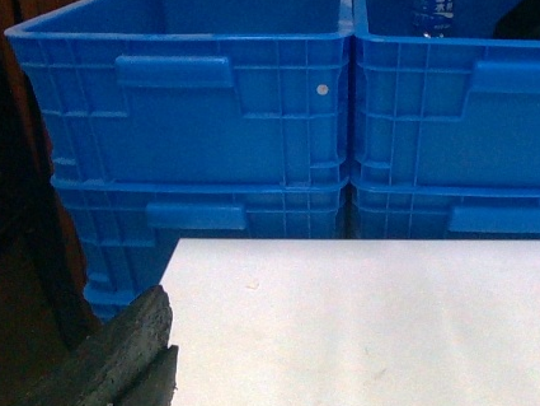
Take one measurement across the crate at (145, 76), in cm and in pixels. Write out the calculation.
Physical size ≈ 29.5 cm
Opposite edges: (29, 75), (348, 80)
Apparent size = √((348 − 29)² + (80 − 75)²) = 319 px
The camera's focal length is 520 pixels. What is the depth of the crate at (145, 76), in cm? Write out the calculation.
Depth = focal length × physical size ÷ apparent size = 520 × 29.5 ÷ 319 = 48.1 cm
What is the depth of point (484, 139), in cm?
51.0
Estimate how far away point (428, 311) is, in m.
0.46
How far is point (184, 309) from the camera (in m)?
0.46
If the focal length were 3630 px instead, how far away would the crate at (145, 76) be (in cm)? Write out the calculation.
Depth = focal length × physical size ÷ apparent size = 3630 × 29.5 ÷ 319 = 335.7 cm
